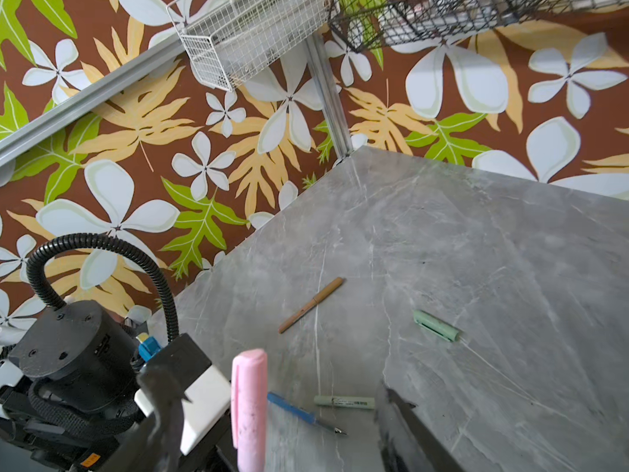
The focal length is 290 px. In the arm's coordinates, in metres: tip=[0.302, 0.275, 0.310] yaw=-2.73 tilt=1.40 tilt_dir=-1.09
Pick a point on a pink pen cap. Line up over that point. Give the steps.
Pink pen cap: pixel (250, 361)
Going straight down, the gripper lands: below the picture
Gap right in the picture ≈ -0.014 m
Gap up in the picture ≈ 0.023 m
Picture right, in the arm's axes = (cos(yaw), sin(yaw)) = (cos(-2.73), sin(-2.73)) = (-0.916, -0.400)
Picture up, in the arm's axes = (-sin(yaw), cos(yaw)) = (0.400, -0.916)
Move = gap right * picture right + gap up * picture up = -0.014 * (-0.916, -0.400) + 0.023 * (0.400, -0.916) = (0.022, -0.015) m
Goal = tip + move = (0.302, 0.275) + (0.022, -0.015) = (0.324, 0.260) m
Distance to move = sqrt(0.022^2 + (-0.015)^2) = 0.027 m
Lined up to begin with (within 0.02 m)? 0.027 >= 0.02, so no
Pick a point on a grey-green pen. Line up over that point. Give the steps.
Grey-green pen: pixel (362, 402)
Going straight down, the gripper lands: below the picture
Gap right in the picture ≈ -0.011 m
Gap up in the picture ≈ 0.128 m
Picture right, in the arm's axes = (cos(yaw), sin(yaw)) = (cos(-2.73), sin(-2.73)) = (-0.916, -0.400)
Picture up, in the arm's axes = (-sin(yaw), cos(yaw)) = (0.400, -0.916)
Move = gap right * picture right + gap up * picture up = -0.011 * (-0.916, -0.400) + 0.128 * (0.400, -0.916) = (0.061, -0.113) m
Goal = tip + move = (0.302, 0.275) + (0.061, -0.113) = (0.363, 0.162) m
Distance to move = sqrt(0.061^2 + (-0.113)^2) = 0.128 m
Lined up to begin with (within 0.02 m)? 0.128 >= 0.02, so no
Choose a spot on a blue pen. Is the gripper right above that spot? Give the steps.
Blue pen: pixel (305, 415)
Going straight down, the gripper lands: below the picture
Gap right in the picture ≈ -0.086 m
Gap up in the picture ≈ 0.128 m
Picture right, in the arm's axes = (cos(yaw), sin(yaw)) = (cos(-2.73), sin(-2.73)) = (-0.916, -0.400)
Picture up, in the arm's axes = (-sin(yaw), cos(yaw)) = (0.400, -0.916)
Move = gap right * picture right + gap up * picture up = -0.086 * (-0.916, -0.400) + 0.128 * (0.400, -0.916) = (0.130, -0.083) m
Goal = tip + move = (0.302, 0.275) + (0.130, -0.083) = (0.432, 0.192) m
Distance to move = sqrt(0.130^2 + (-0.083)^2) = 0.154 m
Lined up (within 0.02 m)? 0.154 >= 0.02, so no
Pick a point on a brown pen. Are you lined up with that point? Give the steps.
Brown pen: pixel (336, 282)
Going straight down, the gripper lands: below the picture
Gap right in the picture ≈ -0.007 m
Gap up in the picture ≈ 0.315 m
Picture right, in the arm's axes = (cos(yaw), sin(yaw)) = (cos(-2.73), sin(-2.73)) = (-0.916, -0.400)
Picture up, in the arm's axes = (-sin(yaw), cos(yaw)) = (0.400, -0.916)
Move = gap right * picture right + gap up * picture up = -0.007 * (-0.916, -0.400) + 0.315 * (0.400, -0.916) = (0.132, -0.286) m
Goal = tip + move = (0.302, 0.275) + (0.132, -0.286) = (0.434, -0.011) m
Distance to move = sqrt(0.132^2 + (-0.286)^2) = 0.315 m
Lined up (within 0.02 m)? 0.315 >= 0.02, so no
